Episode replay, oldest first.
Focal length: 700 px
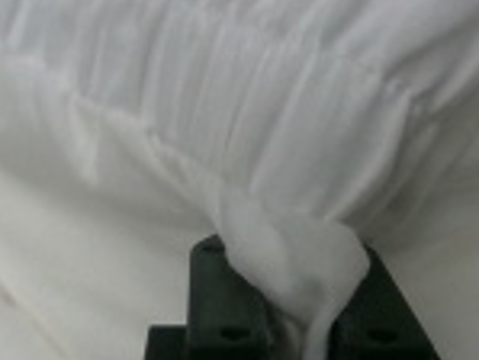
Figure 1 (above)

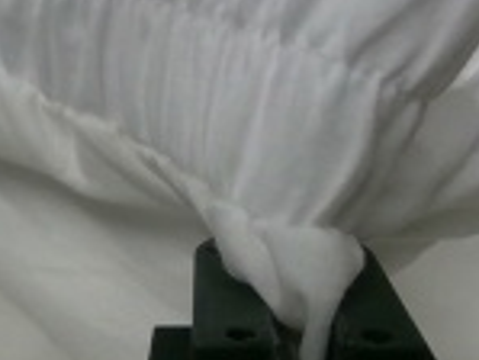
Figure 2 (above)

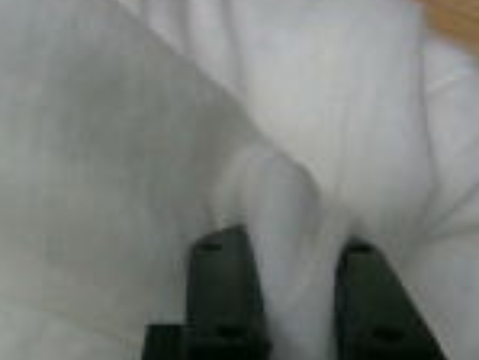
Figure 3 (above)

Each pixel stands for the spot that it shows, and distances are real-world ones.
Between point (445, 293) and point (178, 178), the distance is 4 centimetres.
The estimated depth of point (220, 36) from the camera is 14 centimetres.
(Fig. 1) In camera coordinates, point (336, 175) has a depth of 10 centimetres.
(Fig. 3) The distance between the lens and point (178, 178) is 11 centimetres.
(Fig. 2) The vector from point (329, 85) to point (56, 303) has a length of 7 centimetres.
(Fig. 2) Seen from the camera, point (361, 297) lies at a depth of 8 centimetres.
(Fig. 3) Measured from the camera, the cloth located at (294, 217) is 10 centimetres away.
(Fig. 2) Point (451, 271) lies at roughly 27 centimetres from the camera.
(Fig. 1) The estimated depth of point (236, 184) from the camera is 10 centimetres.
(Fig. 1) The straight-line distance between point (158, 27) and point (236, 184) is 3 centimetres.
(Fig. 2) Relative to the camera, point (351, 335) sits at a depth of 8 centimetres.
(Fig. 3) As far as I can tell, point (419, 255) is 10 centimetres from the camera.
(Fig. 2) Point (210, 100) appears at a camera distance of 10 centimetres.
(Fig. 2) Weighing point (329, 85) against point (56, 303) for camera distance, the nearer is point (329, 85).
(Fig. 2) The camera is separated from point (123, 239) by 13 centimetres.
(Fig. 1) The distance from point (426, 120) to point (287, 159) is 2 centimetres.
